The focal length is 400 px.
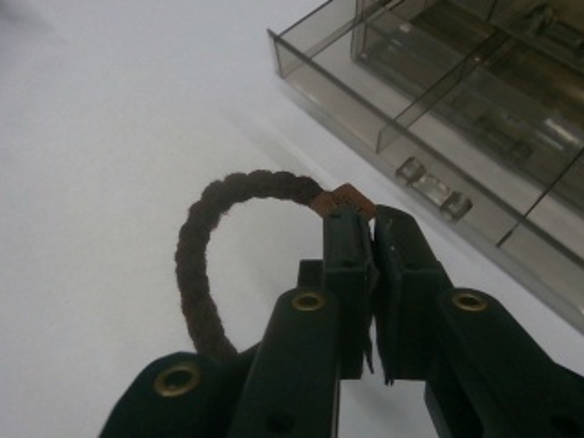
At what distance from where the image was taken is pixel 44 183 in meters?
0.239

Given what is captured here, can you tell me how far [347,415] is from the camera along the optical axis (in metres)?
0.170

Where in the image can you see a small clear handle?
(433, 188)

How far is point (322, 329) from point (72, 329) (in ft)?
0.575

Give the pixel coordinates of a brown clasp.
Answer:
(347, 199)

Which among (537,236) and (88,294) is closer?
(537,236)

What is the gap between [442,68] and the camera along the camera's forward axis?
22.0 cm

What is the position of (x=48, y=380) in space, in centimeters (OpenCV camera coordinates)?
(-10.9, 7.3, 18.7)

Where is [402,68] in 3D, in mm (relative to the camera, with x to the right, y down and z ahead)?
(69, -94, 241)

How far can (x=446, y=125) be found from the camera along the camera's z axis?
24.0 cm

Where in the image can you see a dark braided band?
[196, 247]

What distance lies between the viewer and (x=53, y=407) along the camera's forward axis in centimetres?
18.1

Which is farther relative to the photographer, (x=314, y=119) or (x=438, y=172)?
(x=314, y=119)

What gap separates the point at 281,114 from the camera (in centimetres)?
25.5

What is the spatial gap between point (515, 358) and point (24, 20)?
1.265ft

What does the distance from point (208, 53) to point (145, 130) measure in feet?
0.251

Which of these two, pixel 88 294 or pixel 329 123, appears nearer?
pixel 88 294

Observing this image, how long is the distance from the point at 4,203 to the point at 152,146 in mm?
85

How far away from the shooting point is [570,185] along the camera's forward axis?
8.23 inches

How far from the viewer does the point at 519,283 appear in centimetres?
19.2
